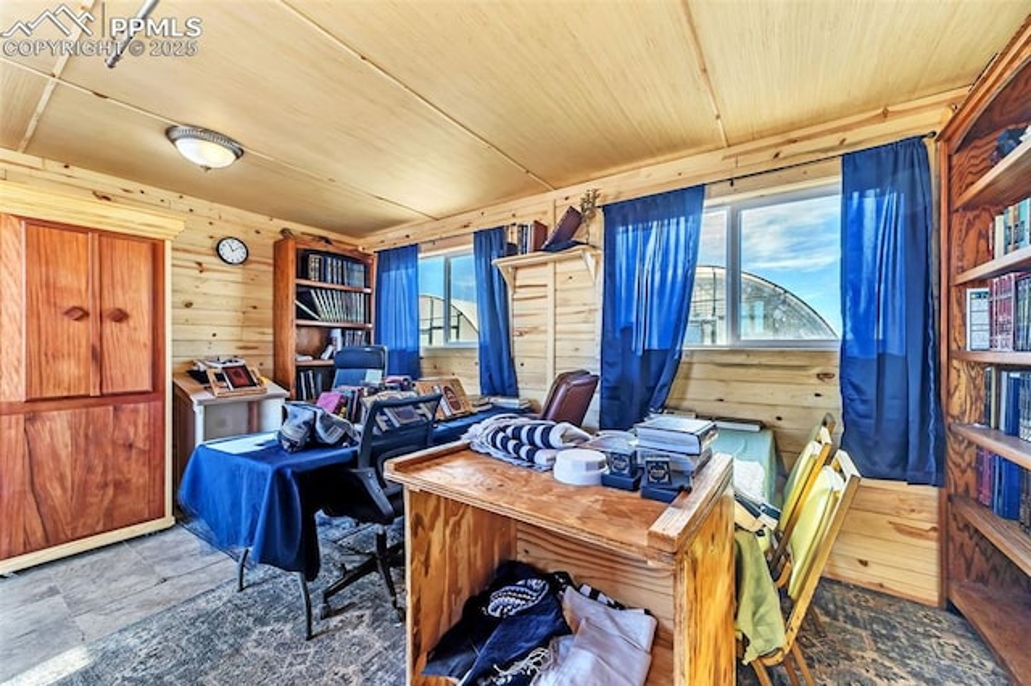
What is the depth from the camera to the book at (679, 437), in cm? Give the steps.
Edges: (633, 428), (712, 439)
Real size across the line of sight ≈ 19.1 cm
Size in pixels = √((712 − 633)² + (439 − 428)²) = 80 px
Focal length ≈ 420 px
Distance = focal length × real size ÷ size in pixels = 420 × 19.1 ÷ 80 = 100.3 cm
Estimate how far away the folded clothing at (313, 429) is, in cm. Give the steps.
Edges: (277, 433), (358, 434)
Real size across the line of sight ≈ 38.8 cm
Size in pixels = √((358 − 277)² + (434 − 433)²) = 81 px
Distance = focal length × real size ÷ size in pixels = 420 × 38.8 ÷ 81 = 201.2 cm
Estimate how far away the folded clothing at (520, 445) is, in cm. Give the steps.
Edges: (470, 427), (587, 443)
Real size across the line of sight ≈ 32.7 cm
Size in pixels = √((587 − 470)² + (443 − 427)²) = 118 px
Distance = focal length × real size ÷ size in pixels = 420 × 32.7 ÷ 118 = 116.4 cm
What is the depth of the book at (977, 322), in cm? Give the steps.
Edges: (977, 287), (977, 350)
Real size across the line of sight ≈ 27.4 cm
Size in pixels = 350 − 287 = 63 px
Distance = focal length × real size ÷ size in pixels = 420 × 27.4 ÷ 63 = 182.7 cm
